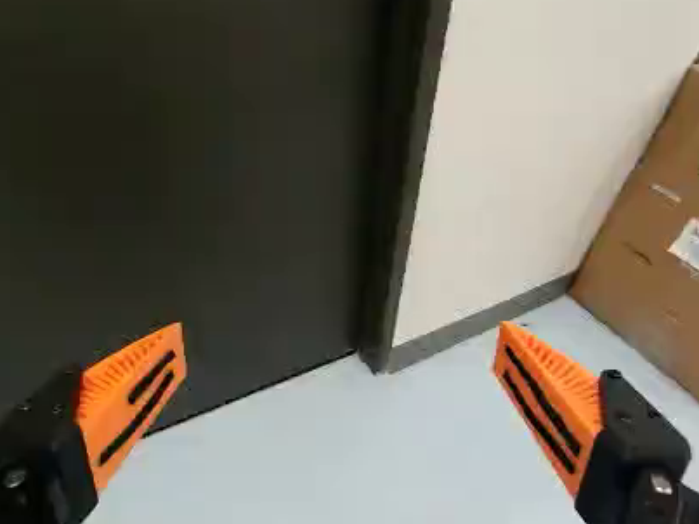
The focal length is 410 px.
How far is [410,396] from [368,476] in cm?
22.8

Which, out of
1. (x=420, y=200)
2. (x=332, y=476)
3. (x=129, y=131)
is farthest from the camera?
(x=332, y=476)

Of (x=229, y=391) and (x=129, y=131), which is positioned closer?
(x=129, y=131)

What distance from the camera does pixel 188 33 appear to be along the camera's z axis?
20.00 inches

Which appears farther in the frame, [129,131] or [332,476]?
[332,476]

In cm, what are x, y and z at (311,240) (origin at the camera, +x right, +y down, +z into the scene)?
(-8.0, -4.5, 83.6)

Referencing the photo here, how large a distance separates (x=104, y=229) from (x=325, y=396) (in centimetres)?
73.4

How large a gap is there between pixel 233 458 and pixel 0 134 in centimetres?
86.4

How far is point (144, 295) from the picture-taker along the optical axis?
2.445 ft

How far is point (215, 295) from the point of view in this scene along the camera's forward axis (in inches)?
32.14

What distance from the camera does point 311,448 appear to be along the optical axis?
106.8cm

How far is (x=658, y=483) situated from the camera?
0.11 m

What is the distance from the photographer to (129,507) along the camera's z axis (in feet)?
3.15

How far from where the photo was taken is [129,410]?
145 mm

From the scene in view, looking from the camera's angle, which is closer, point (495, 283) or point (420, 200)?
point (420, 200)

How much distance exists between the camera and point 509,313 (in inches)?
49.93

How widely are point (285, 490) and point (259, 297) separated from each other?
0.48 meters

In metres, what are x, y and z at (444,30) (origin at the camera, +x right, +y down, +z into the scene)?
(0.131, -0.322, 0.563)

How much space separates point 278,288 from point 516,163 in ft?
1.82

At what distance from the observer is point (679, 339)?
1.09 metres

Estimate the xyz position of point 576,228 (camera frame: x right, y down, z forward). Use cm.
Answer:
(61.1, -9.4, 114.1)

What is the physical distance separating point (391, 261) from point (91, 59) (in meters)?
0.61

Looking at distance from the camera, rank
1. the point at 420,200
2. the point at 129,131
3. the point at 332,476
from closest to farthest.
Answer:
1. the point at 129,131
2. the point at 420,200
3. the point at 332,476
